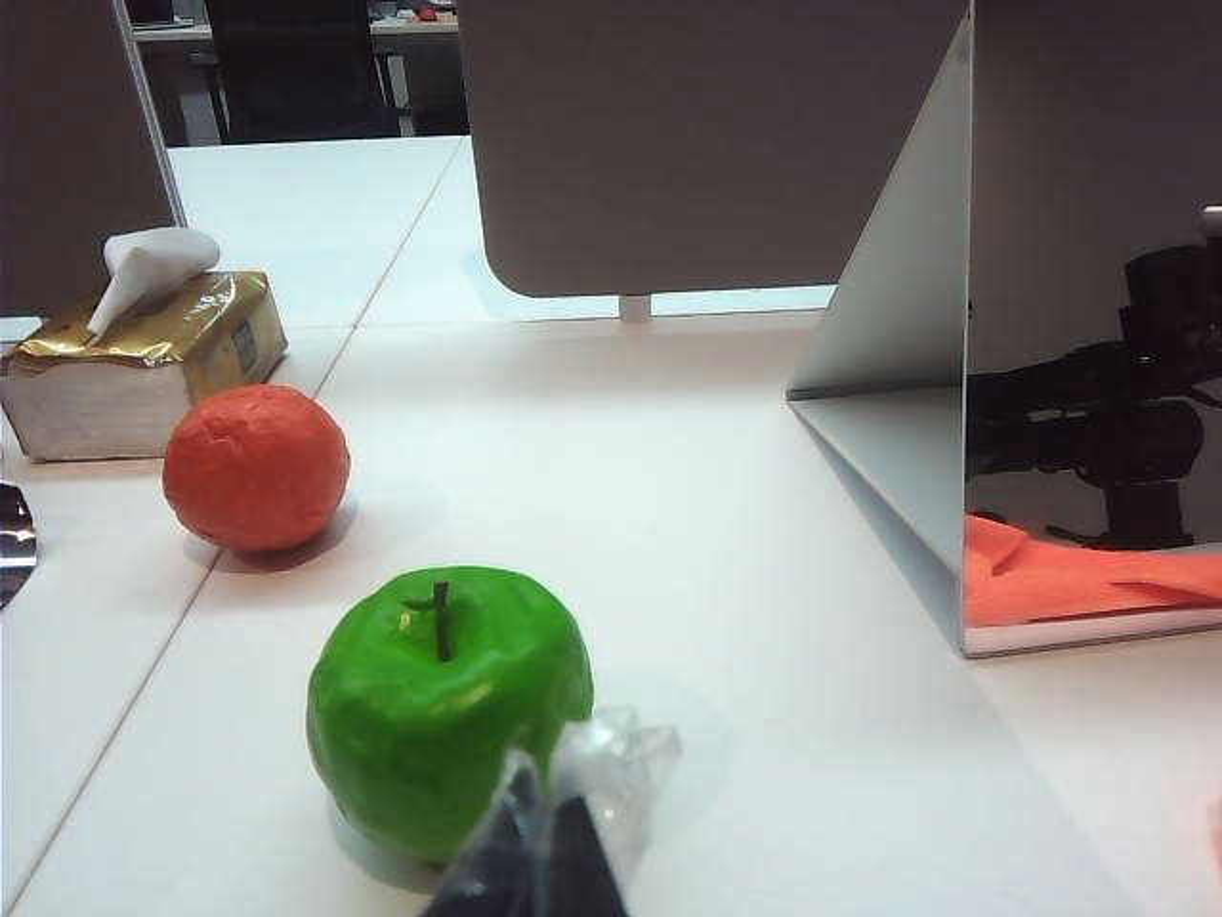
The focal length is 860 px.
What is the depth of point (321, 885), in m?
0.248
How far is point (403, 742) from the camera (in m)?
0.215
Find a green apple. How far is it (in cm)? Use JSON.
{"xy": [449, 705], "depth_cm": 21.7}
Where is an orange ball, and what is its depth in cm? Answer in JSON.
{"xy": [258, 469], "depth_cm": 34.9}
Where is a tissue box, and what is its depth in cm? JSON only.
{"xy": [144, 362], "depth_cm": 43.5}
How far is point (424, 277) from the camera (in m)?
0.704
